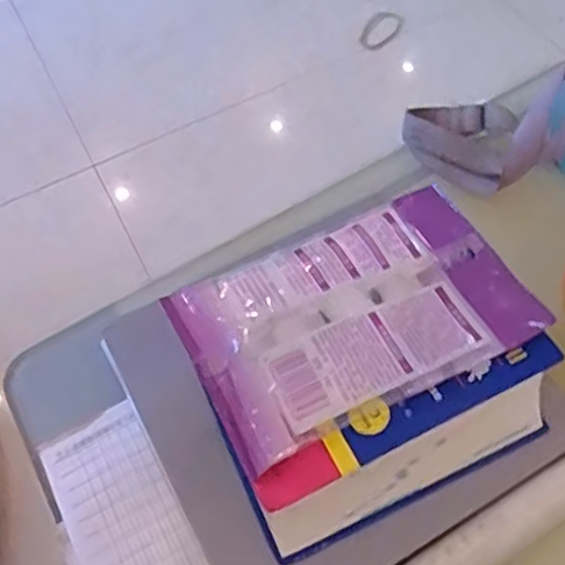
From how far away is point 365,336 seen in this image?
1.063 ft

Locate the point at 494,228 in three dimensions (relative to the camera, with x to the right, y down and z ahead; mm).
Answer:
(139, -36, 471)

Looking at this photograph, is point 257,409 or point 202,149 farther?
point 202,149

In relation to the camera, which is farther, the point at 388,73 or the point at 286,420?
the point at 388,73

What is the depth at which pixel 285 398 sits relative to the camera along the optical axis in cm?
31.0

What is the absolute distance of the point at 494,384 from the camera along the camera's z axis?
0.32 meters

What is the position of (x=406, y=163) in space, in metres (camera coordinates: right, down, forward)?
(0.090, -0.087, 0.524)

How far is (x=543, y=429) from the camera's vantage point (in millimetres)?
363

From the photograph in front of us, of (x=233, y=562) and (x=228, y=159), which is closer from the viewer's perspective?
(x=233, y=562)

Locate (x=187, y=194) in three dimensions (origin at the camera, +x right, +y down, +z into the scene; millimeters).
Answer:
(-166, -154, 1279)

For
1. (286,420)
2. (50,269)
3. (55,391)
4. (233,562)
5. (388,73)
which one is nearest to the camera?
(286,420)

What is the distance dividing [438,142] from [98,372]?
0.891 ft

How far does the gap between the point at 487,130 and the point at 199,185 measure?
0.83m

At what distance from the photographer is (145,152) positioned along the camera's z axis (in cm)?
119.6

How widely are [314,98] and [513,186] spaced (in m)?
0.88

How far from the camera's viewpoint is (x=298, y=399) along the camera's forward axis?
31.0 centimetres

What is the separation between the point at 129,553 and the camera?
381 millimetres

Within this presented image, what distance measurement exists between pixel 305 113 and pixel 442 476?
102.7 cm

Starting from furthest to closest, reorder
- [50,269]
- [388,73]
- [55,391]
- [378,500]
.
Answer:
[388,73] → [50,269] → [55,391] → [378,500]

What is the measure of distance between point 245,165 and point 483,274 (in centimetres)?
98.0

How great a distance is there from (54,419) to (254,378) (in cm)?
17.0

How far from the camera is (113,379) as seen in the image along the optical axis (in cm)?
43.4

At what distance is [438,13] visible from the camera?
137.1 centimetres
